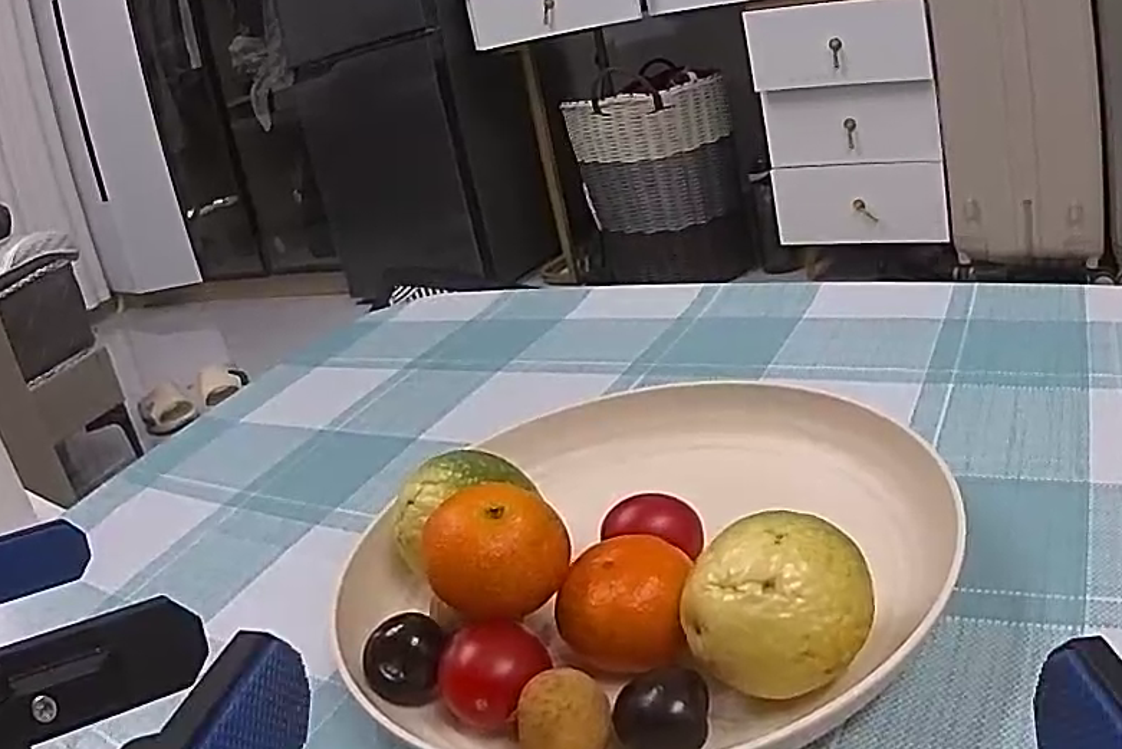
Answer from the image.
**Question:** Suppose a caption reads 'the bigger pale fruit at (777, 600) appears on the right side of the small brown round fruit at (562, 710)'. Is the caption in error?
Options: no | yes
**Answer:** no

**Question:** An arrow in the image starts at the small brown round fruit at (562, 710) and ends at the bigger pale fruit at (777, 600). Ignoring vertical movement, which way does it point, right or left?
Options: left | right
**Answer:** right

